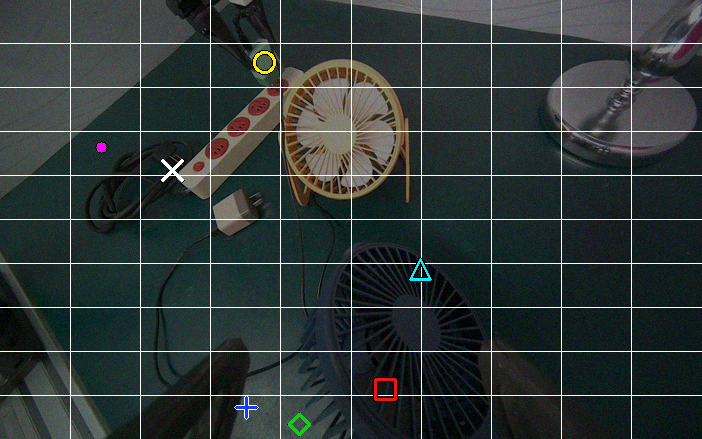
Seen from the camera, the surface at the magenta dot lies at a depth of 47.3 cm.
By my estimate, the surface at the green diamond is 22.8 cm from the camera.
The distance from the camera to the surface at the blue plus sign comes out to 24.1 cm.
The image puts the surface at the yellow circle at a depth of 35.8 cm.
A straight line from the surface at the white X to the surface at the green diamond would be 37.9 cm long.
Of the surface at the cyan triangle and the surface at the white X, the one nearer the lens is the surface at the cyan triangle.
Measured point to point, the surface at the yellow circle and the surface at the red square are 39.9 cm apart.
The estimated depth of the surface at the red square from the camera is 13.2 cm.
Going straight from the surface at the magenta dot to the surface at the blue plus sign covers 53.7 cm.
